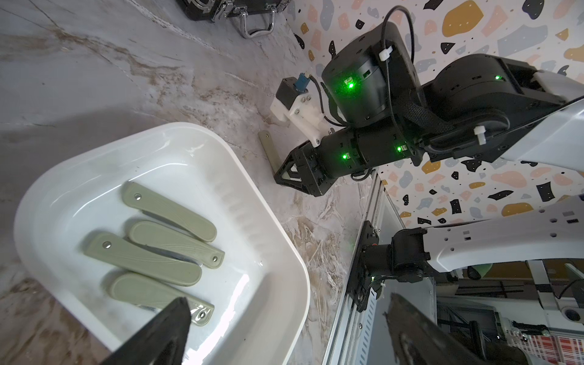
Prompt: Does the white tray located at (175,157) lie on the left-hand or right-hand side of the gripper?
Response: Left

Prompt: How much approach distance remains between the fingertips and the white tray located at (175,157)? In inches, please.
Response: 6.3 in

